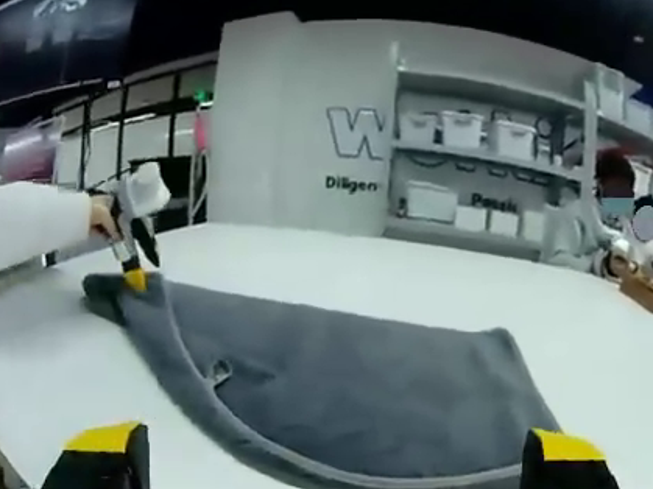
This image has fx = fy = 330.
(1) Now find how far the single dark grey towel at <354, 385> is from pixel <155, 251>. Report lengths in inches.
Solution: 15.8 inches
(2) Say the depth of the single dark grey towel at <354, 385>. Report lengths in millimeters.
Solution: 316 millimeters
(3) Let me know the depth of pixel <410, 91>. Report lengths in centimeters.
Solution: 253.4 centimeters
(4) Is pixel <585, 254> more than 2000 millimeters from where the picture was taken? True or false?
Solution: false
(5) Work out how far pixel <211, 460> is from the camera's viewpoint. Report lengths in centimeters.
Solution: 20.8 centimeters
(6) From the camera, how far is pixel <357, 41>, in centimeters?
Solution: 260.6 centimeters
